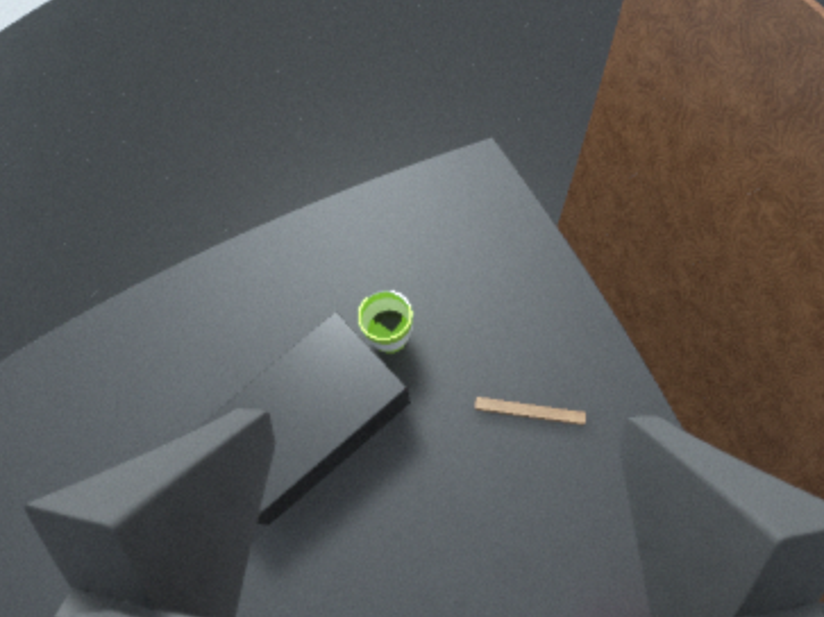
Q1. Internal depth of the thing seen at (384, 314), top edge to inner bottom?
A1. 4.7 cm

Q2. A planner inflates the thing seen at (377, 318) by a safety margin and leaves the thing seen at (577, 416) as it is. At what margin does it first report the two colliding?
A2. 8.5 cm

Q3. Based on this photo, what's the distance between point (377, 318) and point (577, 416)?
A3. 21.8 cm

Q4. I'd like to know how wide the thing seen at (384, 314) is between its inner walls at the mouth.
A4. 4.7 cm

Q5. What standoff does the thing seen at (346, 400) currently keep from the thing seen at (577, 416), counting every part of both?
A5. 6.2 cm

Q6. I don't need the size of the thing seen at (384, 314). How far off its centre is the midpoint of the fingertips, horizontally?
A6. 18.7 cm

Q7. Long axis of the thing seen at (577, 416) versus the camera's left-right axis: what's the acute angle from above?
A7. 11 degrees

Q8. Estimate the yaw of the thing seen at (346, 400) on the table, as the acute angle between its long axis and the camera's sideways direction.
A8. 41 degrees

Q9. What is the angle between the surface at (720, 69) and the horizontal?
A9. 90 degrees

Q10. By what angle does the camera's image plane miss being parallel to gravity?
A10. 64 degrees

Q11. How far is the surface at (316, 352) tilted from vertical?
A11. 90 degrees

